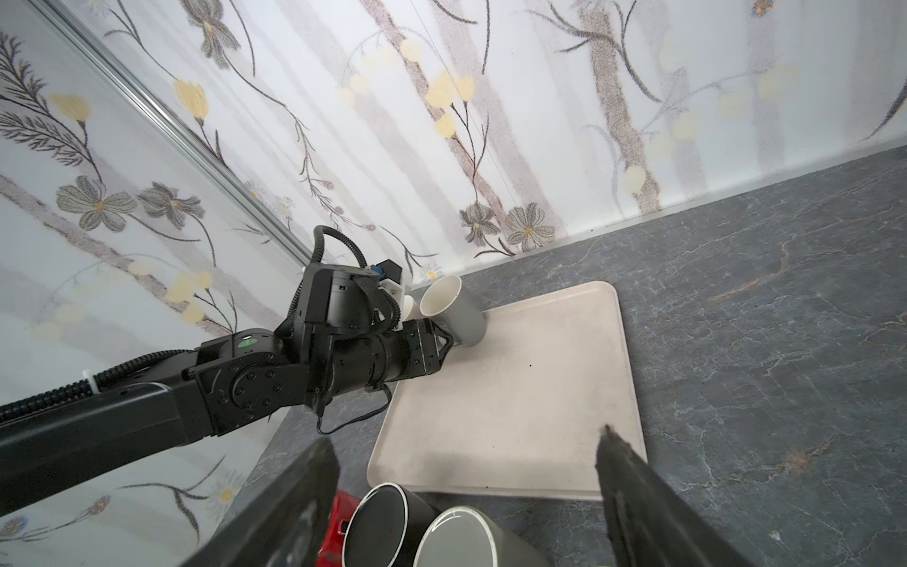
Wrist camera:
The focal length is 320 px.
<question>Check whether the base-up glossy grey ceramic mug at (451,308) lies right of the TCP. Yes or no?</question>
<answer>No.</answer>
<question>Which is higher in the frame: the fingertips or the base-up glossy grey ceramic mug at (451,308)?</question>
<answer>The base-up glossy grey ceramic mug at (451,308).</answer>
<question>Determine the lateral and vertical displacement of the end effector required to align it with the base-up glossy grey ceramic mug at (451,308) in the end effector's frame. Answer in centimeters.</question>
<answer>1.7 cm to the left, 16.7 cm down.</answer>
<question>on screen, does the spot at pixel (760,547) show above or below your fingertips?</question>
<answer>Below.</answer>
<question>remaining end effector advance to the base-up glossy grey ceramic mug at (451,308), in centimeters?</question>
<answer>34.7 cm.</answer>
